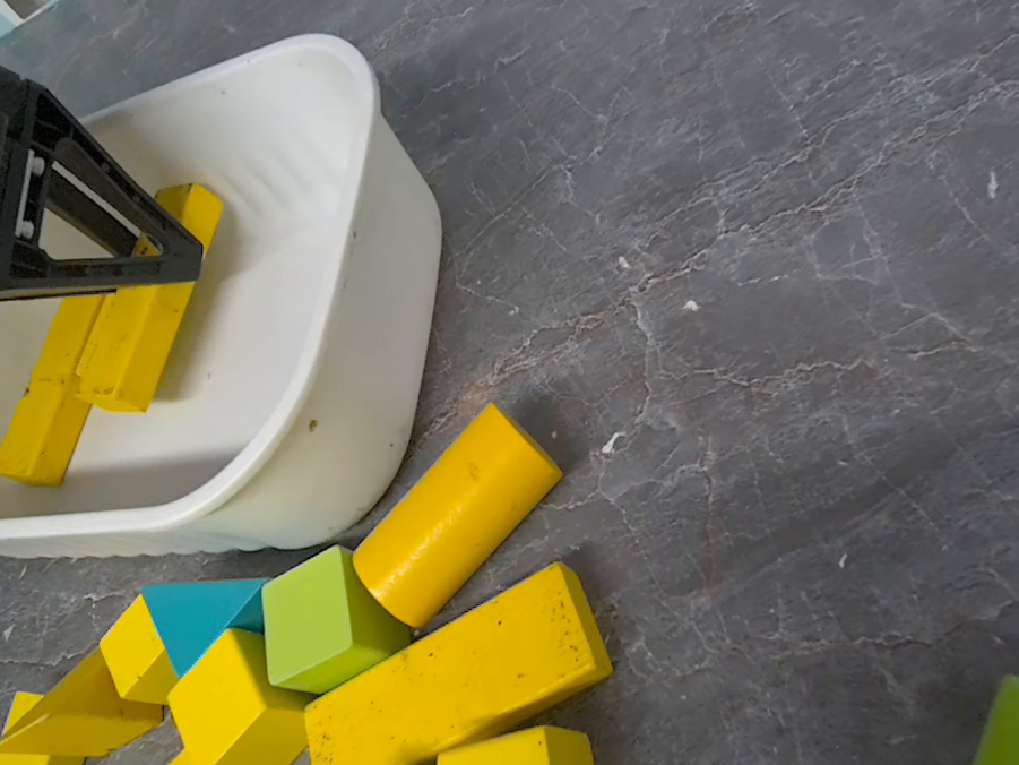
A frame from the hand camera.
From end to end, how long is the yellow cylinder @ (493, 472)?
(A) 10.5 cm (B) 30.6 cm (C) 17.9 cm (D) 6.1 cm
(D)

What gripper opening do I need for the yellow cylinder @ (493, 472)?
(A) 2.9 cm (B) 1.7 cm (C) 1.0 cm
(A)

